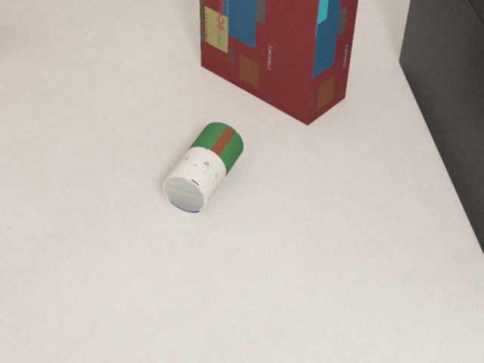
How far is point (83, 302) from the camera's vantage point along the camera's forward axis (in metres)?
0.38

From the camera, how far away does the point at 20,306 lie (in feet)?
1.23

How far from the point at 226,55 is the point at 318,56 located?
0.246 feet

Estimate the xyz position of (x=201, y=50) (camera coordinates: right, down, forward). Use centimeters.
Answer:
(-2.7, -8.7, 51.2)

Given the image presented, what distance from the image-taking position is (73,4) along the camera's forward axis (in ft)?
1.90

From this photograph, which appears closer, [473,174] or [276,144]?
[473,174]

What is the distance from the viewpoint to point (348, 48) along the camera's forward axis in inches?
18.47

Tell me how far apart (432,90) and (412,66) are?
0.04 metres

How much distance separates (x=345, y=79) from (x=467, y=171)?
0.349 ft

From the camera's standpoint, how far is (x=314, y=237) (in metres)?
0.41

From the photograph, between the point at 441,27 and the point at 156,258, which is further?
the point at 441,27

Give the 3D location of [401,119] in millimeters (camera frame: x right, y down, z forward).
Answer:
(100, -39, 485)

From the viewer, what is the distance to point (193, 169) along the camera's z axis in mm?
411

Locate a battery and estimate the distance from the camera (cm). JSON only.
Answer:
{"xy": [203, 167], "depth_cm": 41.4}

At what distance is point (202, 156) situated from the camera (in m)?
0.42

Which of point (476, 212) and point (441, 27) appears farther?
point (441, 27)

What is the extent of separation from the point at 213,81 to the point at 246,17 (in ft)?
0.20

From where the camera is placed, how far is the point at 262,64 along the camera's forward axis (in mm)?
477
